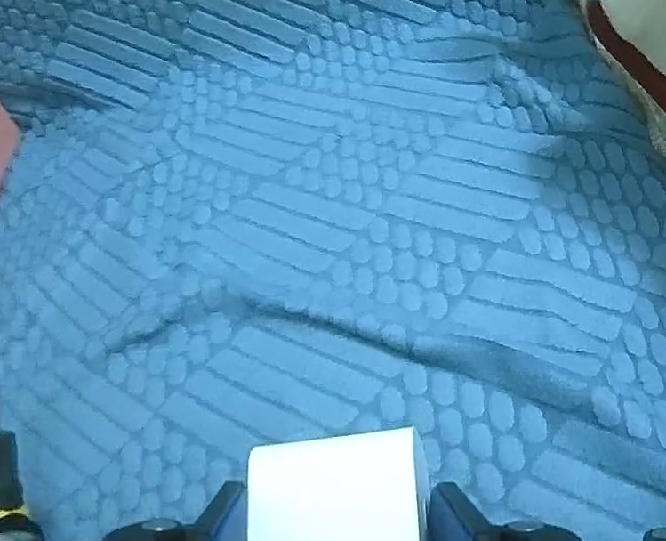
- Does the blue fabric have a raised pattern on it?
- Yes, it does.
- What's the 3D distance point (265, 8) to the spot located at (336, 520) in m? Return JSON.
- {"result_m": 0.293}
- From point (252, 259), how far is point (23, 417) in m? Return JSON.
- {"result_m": 0.125}
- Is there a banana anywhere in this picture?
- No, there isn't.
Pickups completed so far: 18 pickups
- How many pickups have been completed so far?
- 18 pickups
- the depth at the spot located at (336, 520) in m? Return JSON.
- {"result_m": 0.121}
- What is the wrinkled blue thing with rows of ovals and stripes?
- A textured blue cloth.
